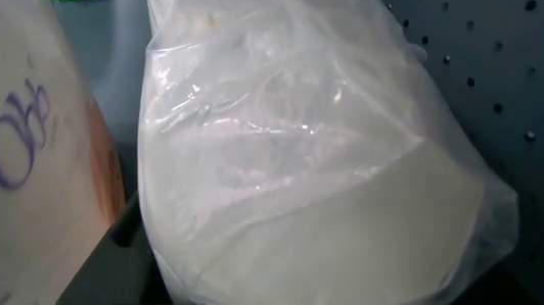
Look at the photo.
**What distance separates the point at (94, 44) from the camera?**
13.0 inches.

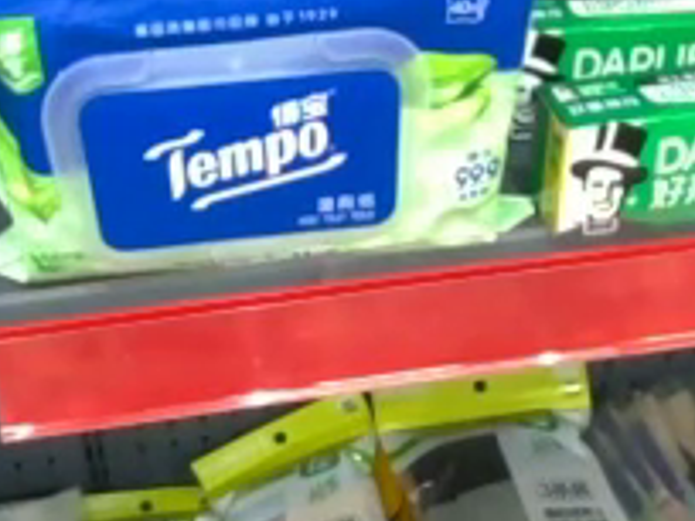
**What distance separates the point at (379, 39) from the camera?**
10.9 inches.

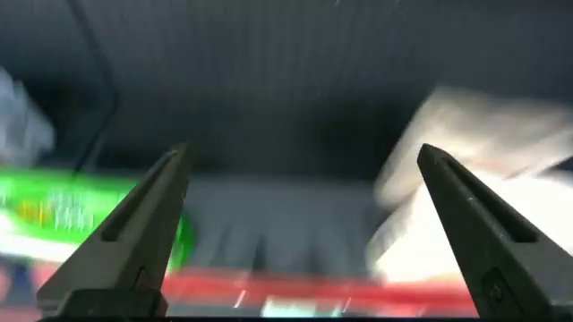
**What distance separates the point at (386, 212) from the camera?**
16.1 inches.

